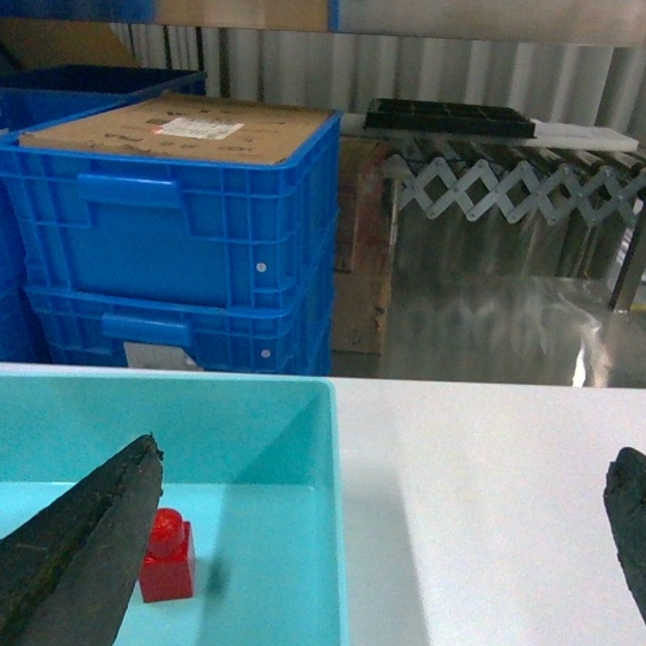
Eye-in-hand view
Prompt: Could you tell me how far to the left or right the small glossy red plastic brick is from the fingers? Answer in a sentence.
Response: For the fingers to line up with the small glossy red plastic brick, the hand should shift 0.113 meters left.

Prompt: How big a vertical shift, in the gripper's own frame, aims the gripper at the small glossy red plastic brick? Answer in a sentence.
Response: The gripper's vertical error to the small glossy red plastic brick, expressed in its own frame, is 0.226 meters down.

Prompt: What is the forward (approach-axis) distance from the jaw tips to the small glossy red plastic brick? Answer in a sentence.
Response: Moving straight along its axis, the tool tip reaches the level of the small glossy red plastic brick after 0.136 meters.

